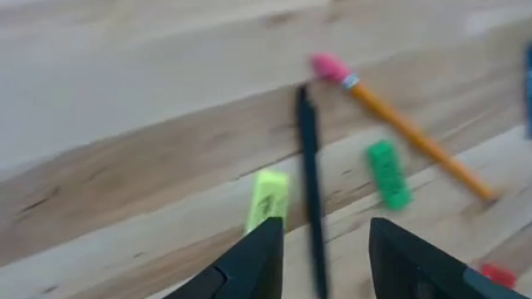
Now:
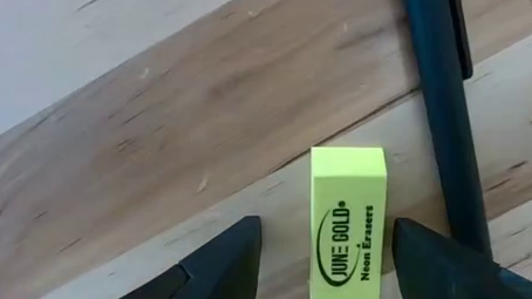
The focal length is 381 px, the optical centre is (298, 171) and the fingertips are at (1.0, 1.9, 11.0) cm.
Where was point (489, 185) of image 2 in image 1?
[325, 199]
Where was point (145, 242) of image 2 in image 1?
[161, 208]
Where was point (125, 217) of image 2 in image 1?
[157, 192]
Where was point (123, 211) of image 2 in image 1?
[156, 189]
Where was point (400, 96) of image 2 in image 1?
[292, 154]
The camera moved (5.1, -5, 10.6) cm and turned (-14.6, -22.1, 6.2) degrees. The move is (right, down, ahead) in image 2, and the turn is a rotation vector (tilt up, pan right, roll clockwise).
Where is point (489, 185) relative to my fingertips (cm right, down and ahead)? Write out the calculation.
Match in image 1: (325, 199)
Lens distortion: small
Corrected for the turn = (325, 199) rotated by (14.6, 22.1, -6.2) degrees = (485, 85)
Shift in y = 85 − 185 = -100 px
Pixels from centre = 85 − 171 = -86 px
Depth = (focal length × move down − pixels from centre × move ahead) ÷ shift = (381 × (-5) − (-86) × 10.6) ÷ (-100) = (-1905 − (-911.6)) ÷ (-100) = -993.4 ÷ (-100) = 9.9 cm
Right of the camera = (x − centre x) × depth ÷ focal length = (489 − 298) × 9.9 ÷ 381 = 5.0 cm
Down from the camera = (y − centre y) × depth ÷ focal length = (185 − 171) × 9.9 ÷ 381 = 0.4 cm
From the fingertips = (right, down, depth) − fingertips = (5.0, 0.4, 9.9) − (1.0, 1.9, 11.0) = (4.0, -1.5, -1.1) cm
Between the fingers? maybe
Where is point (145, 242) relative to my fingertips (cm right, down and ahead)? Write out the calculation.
Match in image 1: (161, 208)
Lens distortion: small
Corrected for the turn = (161, 208) rotated by (14.6, 22.1, -6.2) degrees = (313, 116)
Shift in x = 313 − 145 = 168 px
Pixels from centre = 313 − 298 = 15 px
Depth = (focal length × move right − pixels from centre × move ahead) ÷ shift = (381 × 5.1 − 15 × 10.6) ÷ 168 = (1943.1 − 159) ÷ 168 = 1784.1 ÷ 168 = 10.6 cm
Right of the camera = (x − centre x) × depth ÷ focal length = (145 − 298) × 10.6 ÷ 381 = -4.3 cm
Down from the camera = (y − centre y) × depth ÷ focal length = (242 − 171) × 10.6 ÷ 381 = 2.0 cm
From the fingertips = (right, down, depth) − fingertips = (-4.3, 2.0, 10.6) − (1.0, 1.9, 11.0) = (-5.3, 0.1, -0.4) cm
Between the fingers? no
